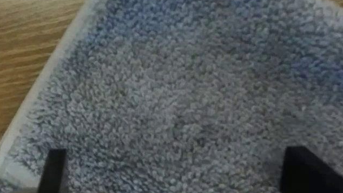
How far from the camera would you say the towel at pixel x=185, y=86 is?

Maybe 18.4 centimeters.

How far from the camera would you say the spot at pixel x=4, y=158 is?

Maybe 18.5 centimeters.

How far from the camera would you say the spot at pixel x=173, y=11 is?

Maybe 17.9 centimeters.

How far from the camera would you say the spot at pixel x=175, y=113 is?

Maybe 18.5 centimeters.

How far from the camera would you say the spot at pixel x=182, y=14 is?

Maybe 17.9 centimeters.

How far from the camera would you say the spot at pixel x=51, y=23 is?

Maybe 18.5 centimeters.

